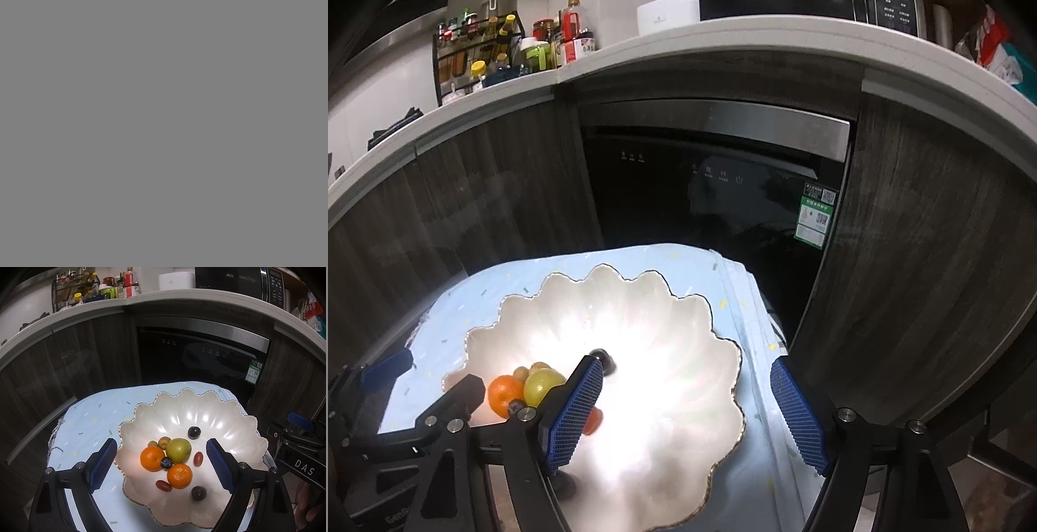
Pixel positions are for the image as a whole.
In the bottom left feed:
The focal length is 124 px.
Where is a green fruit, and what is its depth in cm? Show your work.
Position in the image: (178, 450)
Endpoints: (165, 450), (191, 450)
Apparent size = 191 - 165 = 26 px
Real size ~ 4.6 cm
Depth = focal length * real size / apparent size = 124 * 4.6 / 26 = 21.9 cm
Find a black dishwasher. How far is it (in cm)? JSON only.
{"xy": [193, 358], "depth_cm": 46.3}
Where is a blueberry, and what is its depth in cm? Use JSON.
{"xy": [166, 463], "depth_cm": 19.2}
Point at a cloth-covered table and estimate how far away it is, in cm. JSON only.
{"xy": [91, 422], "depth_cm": 30.7}
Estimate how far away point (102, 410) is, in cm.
34.1
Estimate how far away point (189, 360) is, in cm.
48.1
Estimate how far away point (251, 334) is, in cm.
25.6
